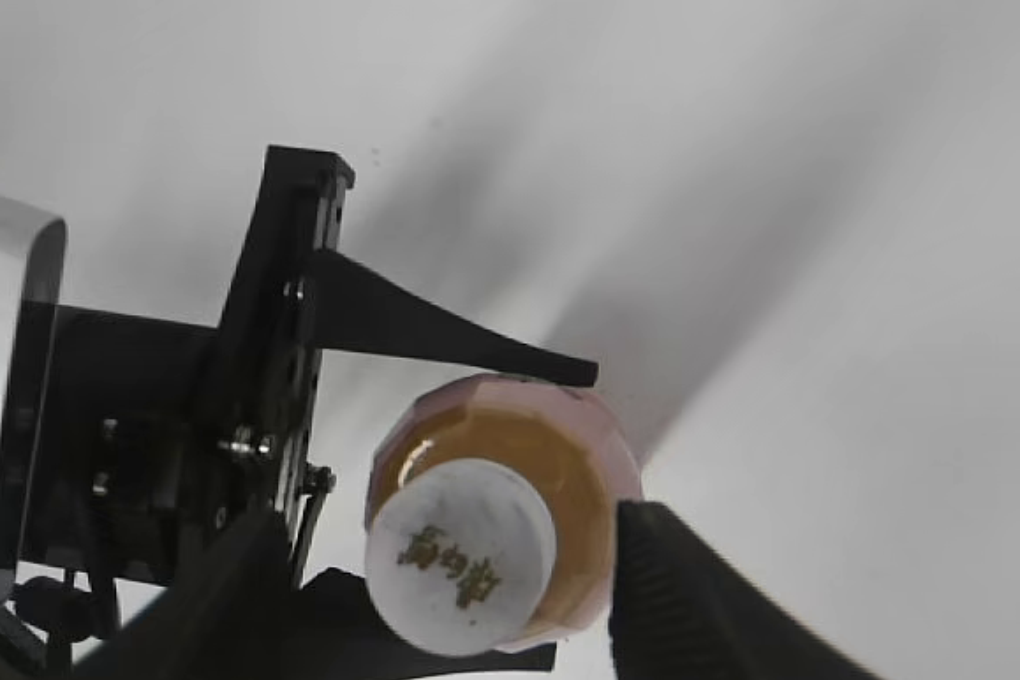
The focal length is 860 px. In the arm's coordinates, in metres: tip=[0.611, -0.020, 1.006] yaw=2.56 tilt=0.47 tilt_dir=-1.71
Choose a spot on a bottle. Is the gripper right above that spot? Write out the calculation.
Bottle: at (501, 476)
Where the gripper would land: (471, 550)
Error right in the image ≈ 0.005 m
Error up in the image ≈ 0.011 m
Image right, in the arm's axes = (cos(yaw), sin(yaw)) = (cos(2.56), sin(2.56)) = (-0.836, 0.549)
Image up, in the arm's axes = (-sin(yaw), cos(yaw)) = (-0.549, -0.836)
Move = error right · image right + error up · image up = 0.005 · (-0.836, 0.549) + 0.011 · (-0.549, -0.836) = (-0.010, -0.006) m
Goal = tip + move = (0.611, -0.020) + (-0.010, -0.006) = (0.601, -0.026) m
Distance to move = √((-0.010)² + (-0.006)²) = 0.012 m
Lined up (within 0.02 m)? 0.012 < 0.02, so yes
